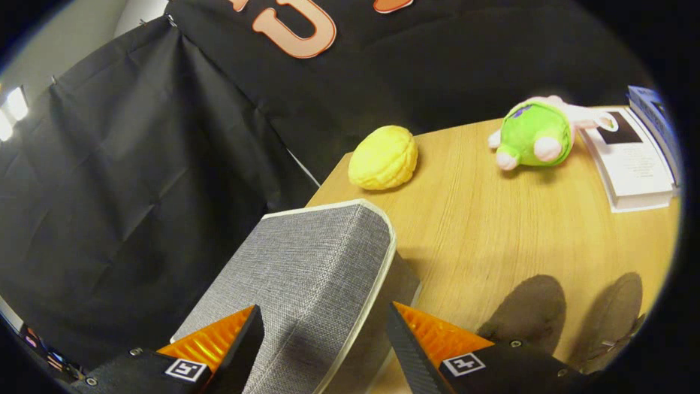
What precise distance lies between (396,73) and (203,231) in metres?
0.891

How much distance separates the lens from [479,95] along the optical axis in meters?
0.535

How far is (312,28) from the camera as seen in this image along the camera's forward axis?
0.589 meters

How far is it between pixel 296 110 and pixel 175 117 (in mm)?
494

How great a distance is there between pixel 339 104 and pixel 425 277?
0.714 metres

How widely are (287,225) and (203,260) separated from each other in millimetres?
719

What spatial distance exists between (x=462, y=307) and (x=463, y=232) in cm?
13.1

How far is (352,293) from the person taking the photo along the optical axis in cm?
18.5

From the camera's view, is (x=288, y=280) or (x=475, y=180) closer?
(x=288, y=280)

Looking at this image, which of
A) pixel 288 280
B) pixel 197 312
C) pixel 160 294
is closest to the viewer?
pixel 288 280

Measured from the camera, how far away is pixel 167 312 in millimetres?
665

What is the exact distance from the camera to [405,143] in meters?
0.489

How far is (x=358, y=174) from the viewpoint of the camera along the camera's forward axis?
0.510m

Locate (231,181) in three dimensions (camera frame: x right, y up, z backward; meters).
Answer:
(-0.455, 0.073, -0.875)

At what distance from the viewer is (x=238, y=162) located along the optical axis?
0.897 m

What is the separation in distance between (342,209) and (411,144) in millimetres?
326

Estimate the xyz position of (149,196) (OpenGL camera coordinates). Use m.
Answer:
(-0.733, 0.011, -0.687)

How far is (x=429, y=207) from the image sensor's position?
1.379ft

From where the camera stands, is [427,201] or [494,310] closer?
[494,310]

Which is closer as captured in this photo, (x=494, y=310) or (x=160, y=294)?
(x=494, y=310)

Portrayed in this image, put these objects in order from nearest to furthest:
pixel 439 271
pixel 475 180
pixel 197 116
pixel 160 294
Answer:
pixel 439 271
pixel 475 180
pixel 160 294
pixel 197 116

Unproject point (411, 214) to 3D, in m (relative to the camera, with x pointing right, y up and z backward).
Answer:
(0.112, -0.035, -0.433)

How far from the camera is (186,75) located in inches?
30.26
